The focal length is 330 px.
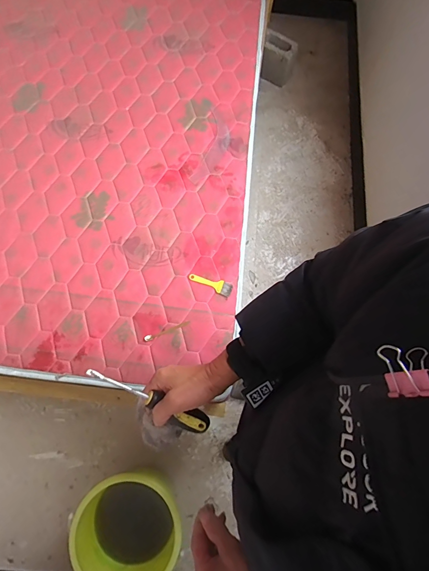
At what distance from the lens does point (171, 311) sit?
99.6 centimetres

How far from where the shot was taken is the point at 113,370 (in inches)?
36.74

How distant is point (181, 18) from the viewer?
1331 millimetres

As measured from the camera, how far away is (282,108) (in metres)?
1.836

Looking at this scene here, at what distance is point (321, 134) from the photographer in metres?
1.792

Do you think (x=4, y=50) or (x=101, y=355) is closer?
(x=101, y=355)

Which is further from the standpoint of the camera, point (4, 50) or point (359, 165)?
point (359, 165)

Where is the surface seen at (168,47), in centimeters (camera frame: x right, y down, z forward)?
(-18.0, -92.5, 127.7)

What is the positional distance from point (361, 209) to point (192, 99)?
93.6cm

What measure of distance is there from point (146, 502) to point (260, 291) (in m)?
0.936

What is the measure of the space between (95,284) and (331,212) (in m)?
1.247

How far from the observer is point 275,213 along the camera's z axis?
5.470 ft

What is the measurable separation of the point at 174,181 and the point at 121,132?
279 mm

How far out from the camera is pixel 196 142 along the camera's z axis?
3.841 ft

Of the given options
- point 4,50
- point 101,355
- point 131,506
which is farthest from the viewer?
point 4,50

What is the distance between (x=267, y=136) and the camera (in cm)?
176.9

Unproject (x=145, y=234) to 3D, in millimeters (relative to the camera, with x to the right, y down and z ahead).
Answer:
(-225, -167, 1067)

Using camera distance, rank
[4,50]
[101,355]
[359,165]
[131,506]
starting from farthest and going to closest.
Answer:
[359,165], [4,50], [131,506], [101,355]

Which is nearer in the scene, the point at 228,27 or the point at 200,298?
the point at 200,298

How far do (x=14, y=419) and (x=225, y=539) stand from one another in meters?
1.179

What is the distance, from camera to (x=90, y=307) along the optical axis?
0.985 meters

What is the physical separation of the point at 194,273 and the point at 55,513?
1032 mm

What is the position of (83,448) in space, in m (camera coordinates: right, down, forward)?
(-0.510, 0.633, 1.279)
